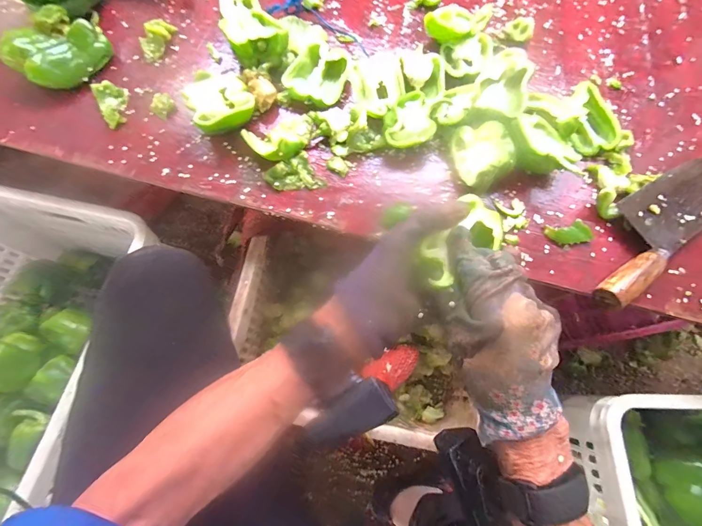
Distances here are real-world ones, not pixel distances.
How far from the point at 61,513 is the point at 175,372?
20.1 cm

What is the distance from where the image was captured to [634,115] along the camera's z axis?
460 mm

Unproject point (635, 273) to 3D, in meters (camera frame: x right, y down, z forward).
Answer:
(0.308, 0.011, 0.349)

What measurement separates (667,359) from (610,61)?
0.59m

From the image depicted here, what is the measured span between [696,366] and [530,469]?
0.74 m

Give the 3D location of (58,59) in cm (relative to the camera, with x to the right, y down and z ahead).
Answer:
(-41.7, -29.0, 46.0)

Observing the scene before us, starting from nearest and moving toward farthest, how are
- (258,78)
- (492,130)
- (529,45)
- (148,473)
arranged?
(148,473)
(492,130)
(258,78)
(529,45)

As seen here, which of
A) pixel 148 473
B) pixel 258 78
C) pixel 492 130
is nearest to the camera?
pixel 148 473

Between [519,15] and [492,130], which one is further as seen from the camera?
[519,15]

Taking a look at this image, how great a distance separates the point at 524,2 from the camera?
54.6cm

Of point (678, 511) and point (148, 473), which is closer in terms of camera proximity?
point (148, 473)

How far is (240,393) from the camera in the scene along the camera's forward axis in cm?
23.2

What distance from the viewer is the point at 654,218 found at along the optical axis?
1.253 ft

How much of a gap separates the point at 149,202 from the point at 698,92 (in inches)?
40.87

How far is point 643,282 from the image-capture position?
0.34 m

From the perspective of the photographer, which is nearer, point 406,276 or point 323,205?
point 406,276

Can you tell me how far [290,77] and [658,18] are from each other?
0.60 metres

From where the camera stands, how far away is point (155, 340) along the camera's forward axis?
35.3 cm

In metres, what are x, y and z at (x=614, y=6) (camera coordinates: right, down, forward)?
(0.438, -0.427, 0.537)

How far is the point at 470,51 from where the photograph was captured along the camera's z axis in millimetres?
469

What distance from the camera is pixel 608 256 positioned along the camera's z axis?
38.6cm

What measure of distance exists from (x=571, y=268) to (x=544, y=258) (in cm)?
3.2

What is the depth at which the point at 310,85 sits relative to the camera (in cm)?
46.6
